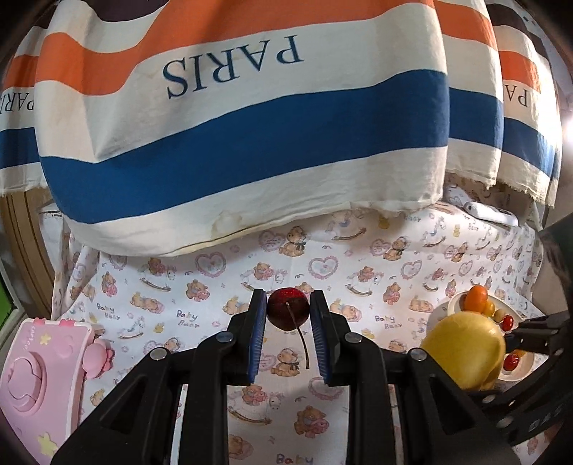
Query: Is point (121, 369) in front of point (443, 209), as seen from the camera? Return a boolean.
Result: true
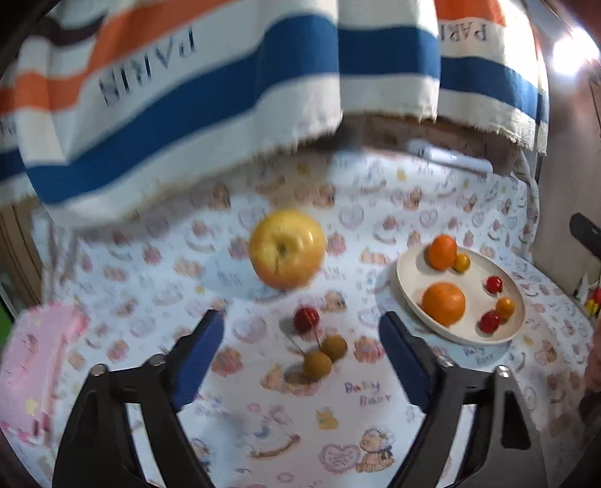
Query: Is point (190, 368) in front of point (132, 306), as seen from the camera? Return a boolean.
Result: true
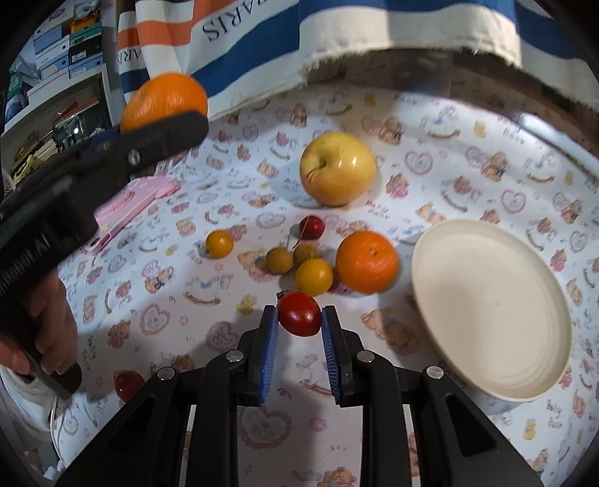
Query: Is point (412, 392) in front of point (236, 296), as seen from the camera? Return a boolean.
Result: true
